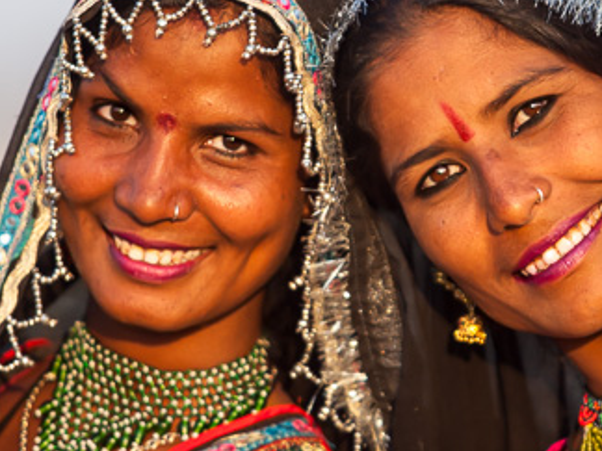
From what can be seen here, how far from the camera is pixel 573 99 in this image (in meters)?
2.63

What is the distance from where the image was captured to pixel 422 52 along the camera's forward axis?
2.72m

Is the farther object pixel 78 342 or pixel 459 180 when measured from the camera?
pixel 78 342

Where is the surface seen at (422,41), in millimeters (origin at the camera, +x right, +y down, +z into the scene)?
(251, -381, 2731)

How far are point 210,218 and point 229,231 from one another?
0.05 meters

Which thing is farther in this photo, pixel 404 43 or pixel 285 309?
pixel 285 309

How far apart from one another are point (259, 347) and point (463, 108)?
0.97 metres

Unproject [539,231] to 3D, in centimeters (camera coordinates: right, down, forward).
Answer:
(46, 1, 256)

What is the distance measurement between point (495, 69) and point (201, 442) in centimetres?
113

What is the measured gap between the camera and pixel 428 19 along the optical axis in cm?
274

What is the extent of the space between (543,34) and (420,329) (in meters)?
0.88

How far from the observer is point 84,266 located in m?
3.07

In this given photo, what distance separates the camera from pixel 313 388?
3.34 m

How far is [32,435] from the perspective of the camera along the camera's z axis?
10.8 ft

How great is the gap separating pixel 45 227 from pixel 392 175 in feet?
2.70

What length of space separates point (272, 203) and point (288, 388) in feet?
2.08

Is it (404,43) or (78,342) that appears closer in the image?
(404,43)

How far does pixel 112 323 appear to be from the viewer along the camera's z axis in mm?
3295

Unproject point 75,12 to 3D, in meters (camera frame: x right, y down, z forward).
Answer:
(-0.50, -0.48, 3.00)

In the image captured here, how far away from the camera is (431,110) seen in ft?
8.79

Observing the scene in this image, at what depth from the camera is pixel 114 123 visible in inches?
119
